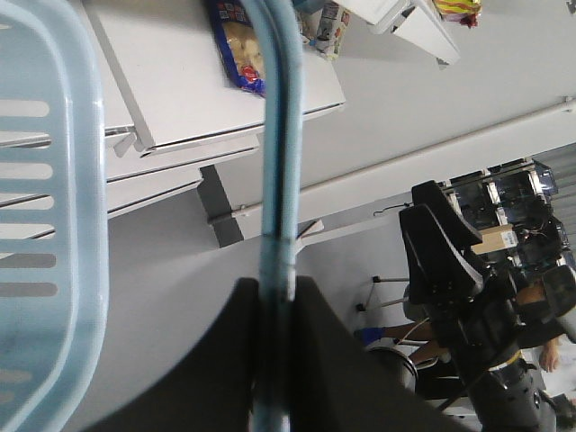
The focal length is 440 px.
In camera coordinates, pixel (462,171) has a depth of 133 cm.
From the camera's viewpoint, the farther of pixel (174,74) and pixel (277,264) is pixel (174,74).
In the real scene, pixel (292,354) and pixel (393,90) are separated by 136 cm, point to point.
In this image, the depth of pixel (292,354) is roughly 11 cm.
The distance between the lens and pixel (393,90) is 137 cm.
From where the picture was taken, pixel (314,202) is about 156 cm away.
